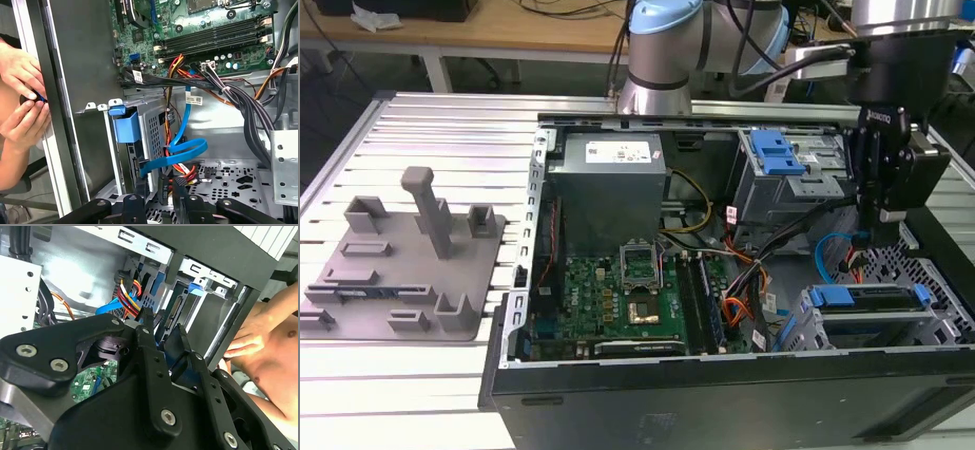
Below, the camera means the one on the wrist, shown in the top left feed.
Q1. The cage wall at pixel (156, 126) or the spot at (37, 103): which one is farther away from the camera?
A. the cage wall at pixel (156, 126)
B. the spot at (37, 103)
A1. B. the spot at (37, 103)

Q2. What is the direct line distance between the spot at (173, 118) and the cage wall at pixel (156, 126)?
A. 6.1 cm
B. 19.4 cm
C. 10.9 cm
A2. A. 6.1 cm

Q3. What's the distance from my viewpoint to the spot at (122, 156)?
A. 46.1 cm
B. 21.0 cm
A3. B. 21.0 cm

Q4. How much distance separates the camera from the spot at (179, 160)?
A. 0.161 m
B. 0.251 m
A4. A. 0.161 m

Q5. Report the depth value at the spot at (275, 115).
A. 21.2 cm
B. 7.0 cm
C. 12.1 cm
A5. A. 21.2 cm

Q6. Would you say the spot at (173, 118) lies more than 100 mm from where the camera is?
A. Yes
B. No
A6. A. Yes

